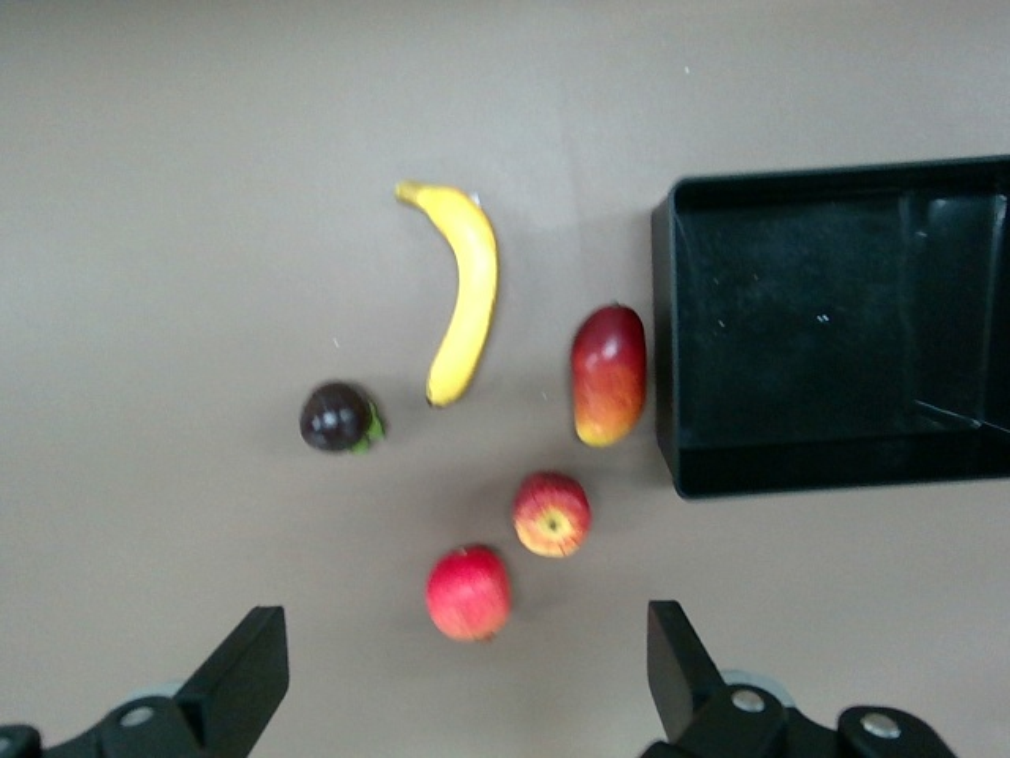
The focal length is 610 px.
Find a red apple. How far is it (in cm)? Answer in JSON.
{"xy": [467, 580], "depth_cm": 53.1}
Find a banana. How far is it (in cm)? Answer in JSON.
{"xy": [458, 217], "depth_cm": 49.9}
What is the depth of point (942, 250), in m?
0.529
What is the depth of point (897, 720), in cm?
9.5
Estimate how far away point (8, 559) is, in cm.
59.2
